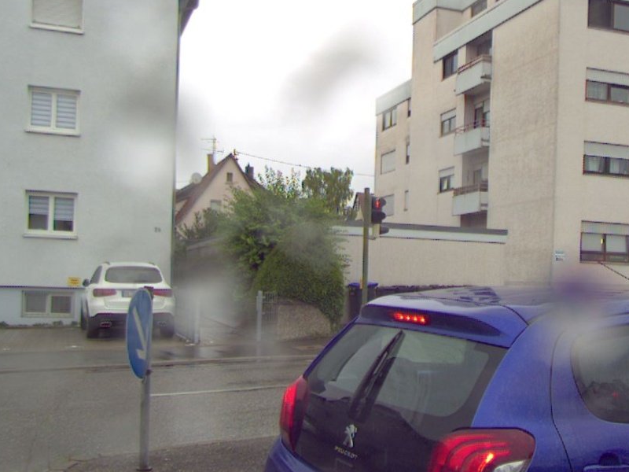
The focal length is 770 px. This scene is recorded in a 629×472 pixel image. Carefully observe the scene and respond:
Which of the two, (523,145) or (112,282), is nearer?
(112,282)

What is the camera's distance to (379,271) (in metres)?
20.4

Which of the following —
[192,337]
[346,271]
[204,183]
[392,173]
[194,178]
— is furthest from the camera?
[194,178]

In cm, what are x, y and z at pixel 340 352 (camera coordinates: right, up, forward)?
(12, -49, 338)

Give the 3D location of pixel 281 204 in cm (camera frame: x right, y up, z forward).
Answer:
(-78, 72, 1895)

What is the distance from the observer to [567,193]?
29.9 meters

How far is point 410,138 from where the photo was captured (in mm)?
42503

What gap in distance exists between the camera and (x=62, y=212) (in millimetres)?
21054

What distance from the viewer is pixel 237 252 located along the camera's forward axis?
18644 millimetres

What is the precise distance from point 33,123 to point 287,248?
8.19 m

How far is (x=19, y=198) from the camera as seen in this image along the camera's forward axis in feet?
67.1

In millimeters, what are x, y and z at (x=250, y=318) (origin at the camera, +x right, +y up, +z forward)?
(-1417, -1781, 17231)

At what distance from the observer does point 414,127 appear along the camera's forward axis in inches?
1651

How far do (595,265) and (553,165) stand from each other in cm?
421

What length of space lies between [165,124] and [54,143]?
2927 mm

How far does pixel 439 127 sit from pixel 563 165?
409 inches

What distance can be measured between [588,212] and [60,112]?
19.8 m

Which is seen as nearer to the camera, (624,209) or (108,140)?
(108,140)

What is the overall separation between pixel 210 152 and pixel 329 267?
54168 mm

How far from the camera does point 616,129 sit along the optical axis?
101ft

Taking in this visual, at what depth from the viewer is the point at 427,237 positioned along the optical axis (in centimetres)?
2082

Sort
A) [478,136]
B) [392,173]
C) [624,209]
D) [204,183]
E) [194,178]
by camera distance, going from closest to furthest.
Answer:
[624,209] < [478,136] < [392,173] < [204,183] < [194,178]

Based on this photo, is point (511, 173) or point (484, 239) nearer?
point (484, 239)
